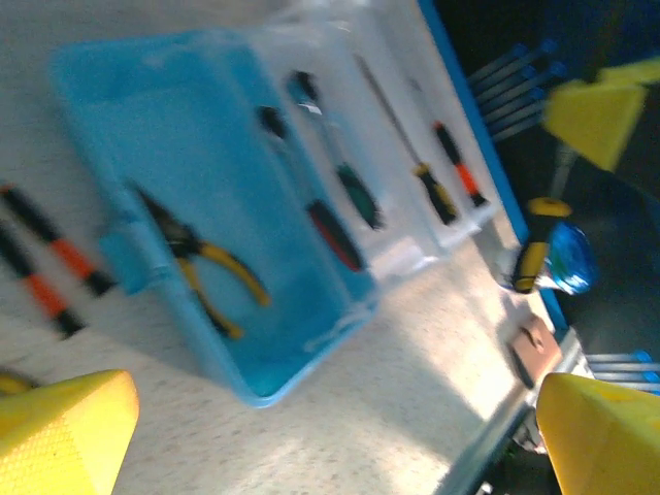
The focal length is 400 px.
Would nudging the yellow-handled pliers at (184,242) a little to the right in the camera's view make the gap between the yellow-handled pliers at (184,242) and the gripper larger or smaller?
=> smaller
Would the left-right distance between the yellow-handled pliers at (184,242) and the long-shafted black-and-orange screwdriver at (17,201) start shrinking if the yellow-handled pliers at (184,242) rolled toward the left of the picture?
=> yes
